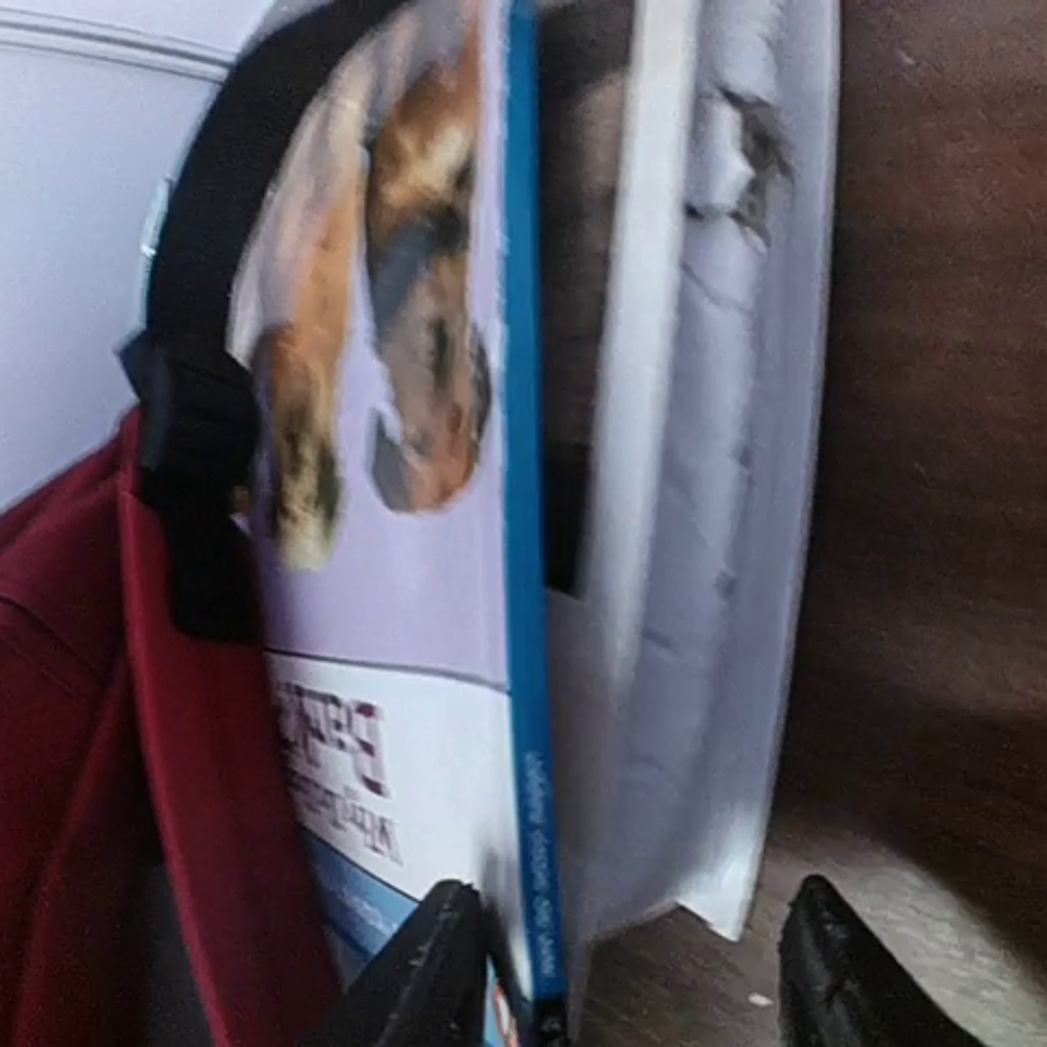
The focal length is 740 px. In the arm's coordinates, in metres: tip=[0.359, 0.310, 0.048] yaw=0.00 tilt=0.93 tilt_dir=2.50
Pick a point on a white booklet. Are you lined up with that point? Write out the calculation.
White booklet: at (718, 502)
Spot straight below the gripper: (631, 915)
Offset right in the image: about 0.013 m
Offset up in the image: about 0.056 m
Image right, in the arm's axes = (cos(yaw), sin(yaw)) = (cos(0.00), sin(0.00)) = (1.000, 0.000)
Image up, in the arm's axes = (-sin(yaw), cos(yaw)) = (0.000, 1.000)
Move = offset right * image right + offset up * image up = 0.013 * (1.000, 0.000) + 0.056 * (0.000, 1.000) = (0.013, 0.056) m
New position = tip + move = (0.359, 0.310) + (0.013, 0.056) = (0.372, 0.366) m
Distance to move = sqrt(0.013^2 + 0.056^2) = 0.057 m
Lined up (within 0.02 m)? 0.057 >= 0.02, so no
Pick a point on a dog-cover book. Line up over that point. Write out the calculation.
Dog-cover book: at (402, 546)
Spot straight below the gripper: (631, 915)
Offset right in the image: about -0.029 m
Offset up in the image: about 0.052 m
Image right, in the arm's axes = (cos(yaw), sin(yaw)) = (cos(0.00), sin(0.00)) = (1.000, 0.000)
Image up, in the arm's axes = (-sin(yaw), cos(yaw)) = (0.000, 1.000)
Move = offset right * image right + offset up * image up = -0.029 * (1.000, 0.000) + 0.052 * (0.000, 1.000) = (-0.029, 0.052) m
New position = tip + move = (0.359, 0.310) + (-0.029, 0.052) = (0.330, 0.362) m
Distance to move = sqrt((-0.029)^2 + 0.052^2) = 0.060 m
Lined up to begin with (within 0.02 m)? 0.060 >= 0.02, so no
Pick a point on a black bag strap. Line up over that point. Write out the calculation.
Black bag strap: at (195, 415)
Spot straight below the gripper: (631, 915)
Offset right in the image: about -0.101 m
Offset up in the image: about 0.085 m
Image right, in the arm's axes = (cos(yaw), sin(yaw)) = (cos(0.00), sin(0.00)) = (1.000, 0.000)
Image up, in the arm's axes = (-sin(yaw), cos(yaw)) = (0.000, 1.000)
Move = offset right * image right + offset up * image up = -0.101 * (1.000, 0.000) + 0.085 * (0.000, 1.000) = (-0.101, 0.085) m
New position = tip + move = (0.359, 0.310) + (-0.101, 0.085) = (0.258, 0.395) m
Distance to move = sqrt((-0.101)^2 + 0.085^2) = 0.132 m
Lined up to begin with (within 0.02 m)? 0.132 >= 0.02, so no
